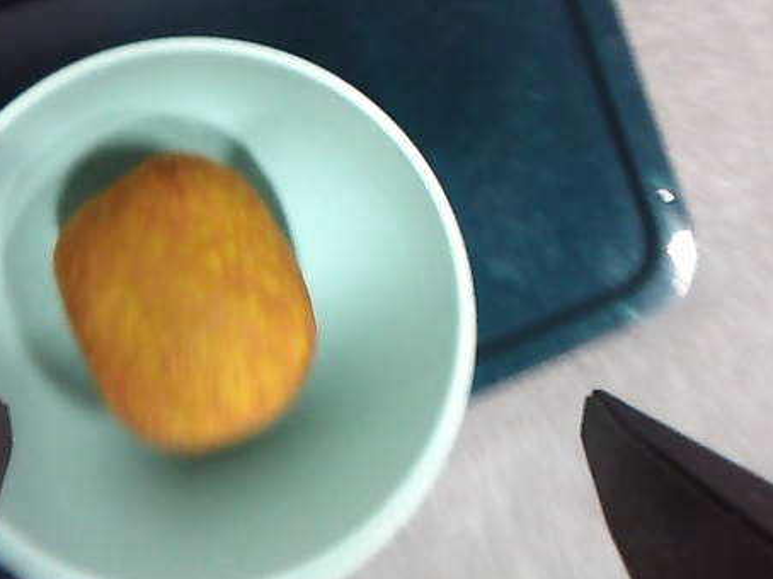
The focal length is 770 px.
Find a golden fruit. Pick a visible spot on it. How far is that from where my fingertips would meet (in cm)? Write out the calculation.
Where the fingertips would meet: at (306, 416), depth ≈ 12.3 cm
Golden fruit: at (186, 302), depth ≈ 17.6 cm
Forward = object depth − fingertip depth = 17.6 − 12.3 = 5.3 cm
Right of the fingertips ≈ -2.7 cm
Down from the fingertips ≈ -1.3 cm
Distance = √(forward² + right² + down²) = √(5.3² + (-2.7)² + (-1.3)²) = 6.1 cm
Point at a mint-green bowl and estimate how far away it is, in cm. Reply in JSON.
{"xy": [399, 205], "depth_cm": 19.0}
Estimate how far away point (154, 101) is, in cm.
18.7
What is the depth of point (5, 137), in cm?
16.4
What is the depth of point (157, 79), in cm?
17.8
